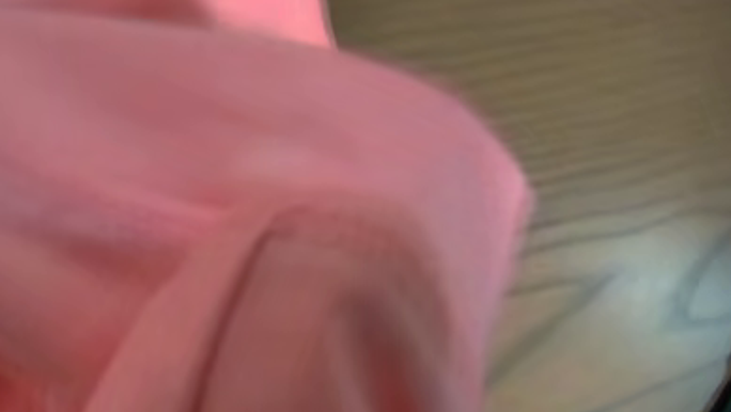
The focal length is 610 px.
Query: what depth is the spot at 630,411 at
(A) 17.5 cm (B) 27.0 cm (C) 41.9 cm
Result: (B) 27.0 cm
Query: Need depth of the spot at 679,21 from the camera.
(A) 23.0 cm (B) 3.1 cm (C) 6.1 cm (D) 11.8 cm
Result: (A) 23.0 cm
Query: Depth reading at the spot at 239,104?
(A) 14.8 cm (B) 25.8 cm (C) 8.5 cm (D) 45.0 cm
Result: (A) 14.8 cm
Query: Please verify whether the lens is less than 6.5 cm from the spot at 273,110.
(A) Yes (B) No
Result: (B) No
